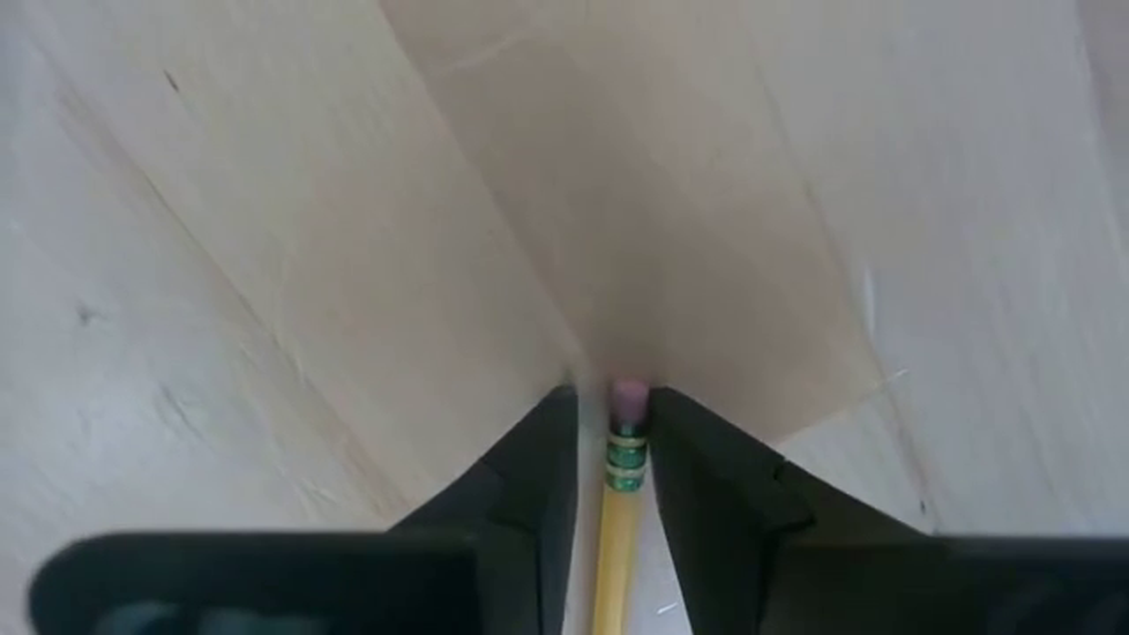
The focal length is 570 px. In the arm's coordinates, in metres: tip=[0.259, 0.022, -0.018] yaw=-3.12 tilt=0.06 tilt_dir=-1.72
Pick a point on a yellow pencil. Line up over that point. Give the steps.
Yellow pencil: pixel (616, 514)
Spot straight below the gripper: (618, 414)
Offset right in the picture ≈ 0.001 m
Offset up in the picture ≈ -0.019 m
Picture right, in the arm's axes = (cos(yaw), sin(yaw)) = (cos(-3.12), sin(-3.12)) = (-1.000, -0.022)
Picture up, in the arm's axes = (-sin(yaw), cos(yaw)) = (0.022, -1.000)
Move = offset right · picture right + offset up · picture up = 0.001 · (-1.000, -0.022) + (-0.019) · (0.022, -1.000) = (-0.001, 0.019) m
New position = tip + move = (0.259, 0.022) + (-0.001, 0.019) = (0.258, 0.041) m
Length of the move = √((-0.001)² + 0.019²) = 0.019 m
Lined up before moving (within 0.02 m)? 0.019 < 0.02, so yes
